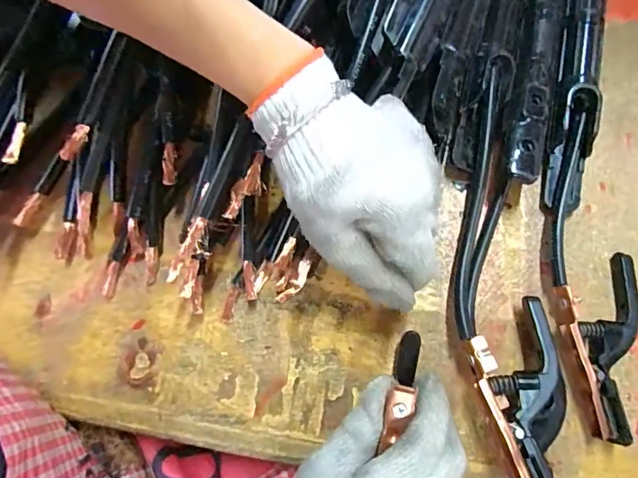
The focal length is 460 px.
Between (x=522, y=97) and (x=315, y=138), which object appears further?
(x=522, y=97)

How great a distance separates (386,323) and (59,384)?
0.225 metres

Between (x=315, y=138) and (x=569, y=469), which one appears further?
(x=569, y=469)

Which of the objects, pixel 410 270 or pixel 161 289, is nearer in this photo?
pixel 410 270

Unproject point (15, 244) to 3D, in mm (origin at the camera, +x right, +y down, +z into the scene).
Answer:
(-218, 5, 365)

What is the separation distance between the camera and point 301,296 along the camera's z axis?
321 millimetres

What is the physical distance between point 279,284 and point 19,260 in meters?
0.188

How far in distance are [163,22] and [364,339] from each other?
21.3 cm

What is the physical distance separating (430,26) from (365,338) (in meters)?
0.205

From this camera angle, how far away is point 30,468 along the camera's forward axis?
0.756ft

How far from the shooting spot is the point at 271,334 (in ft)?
1.044

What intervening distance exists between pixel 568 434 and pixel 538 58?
0.255 metres

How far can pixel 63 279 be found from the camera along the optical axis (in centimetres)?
35.1

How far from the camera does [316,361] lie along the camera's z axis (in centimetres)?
30.9

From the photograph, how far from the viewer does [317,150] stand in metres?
0.222

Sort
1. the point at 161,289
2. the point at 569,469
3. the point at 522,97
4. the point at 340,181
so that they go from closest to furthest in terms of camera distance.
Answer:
the point at 340,181, the point at 569,469, the point at 522,97, the point at 161,289

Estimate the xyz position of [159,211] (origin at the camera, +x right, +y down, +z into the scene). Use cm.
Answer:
(-11.0, -1.9, 34.0)

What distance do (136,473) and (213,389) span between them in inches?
4.81

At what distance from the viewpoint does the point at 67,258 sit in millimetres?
353

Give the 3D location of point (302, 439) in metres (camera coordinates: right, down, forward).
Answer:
(-0.010, 0.130, 0.296)

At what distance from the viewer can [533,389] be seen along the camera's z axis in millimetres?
251

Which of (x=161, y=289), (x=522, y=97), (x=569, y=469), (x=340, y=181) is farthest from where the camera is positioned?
(x=161, y=289)

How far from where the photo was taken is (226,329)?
1.062 ft
